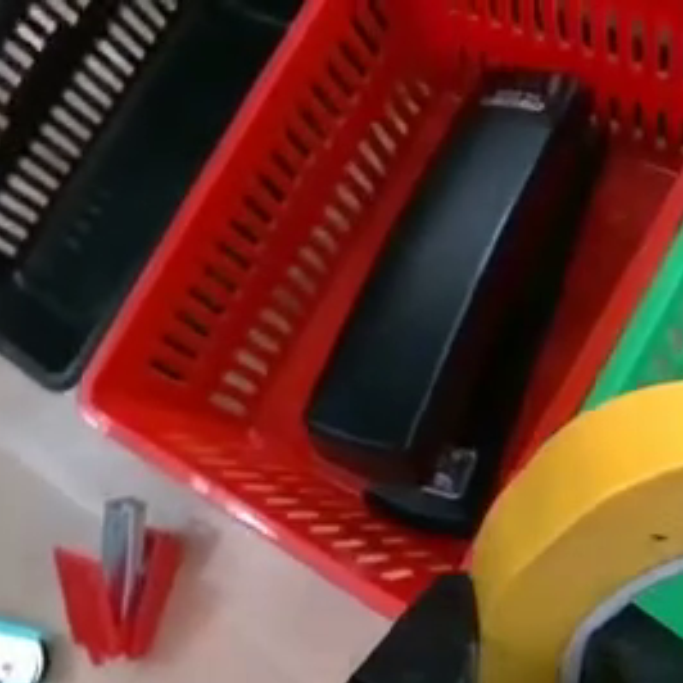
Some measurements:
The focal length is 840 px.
Operator: Looking at the picture, would you say the red basket at (x=288, y=301) is left or right of the black stapler at (x=445, y=293)?
Robot: left
Operator: To bring the red staple remover at (x=124, y=589) to the red basket at (x=288, y=301), should the robot move it toward the left or the right side of the image?
Robot: right
Operator: What displacement of the black basket at (x=32, y=178), in camera-frame left/right, up/down and forward/back, would make it coincide with the black stapler at (x=445, y=293)? I need it in centimetres. Roughly is fine.
Robot: right 14; down 6; back 10
Operator: The black stapler at (x=445, y=293) remains still. In the picture, must the red staple remover at (x=124, y=589) travel down or up to get to it?
Robot: up
Operator: Judging by the image, which way, down or up, should the black basket at (x=32, y=178) go to reach the red basket at (x=288, y=301)?
Robot: down
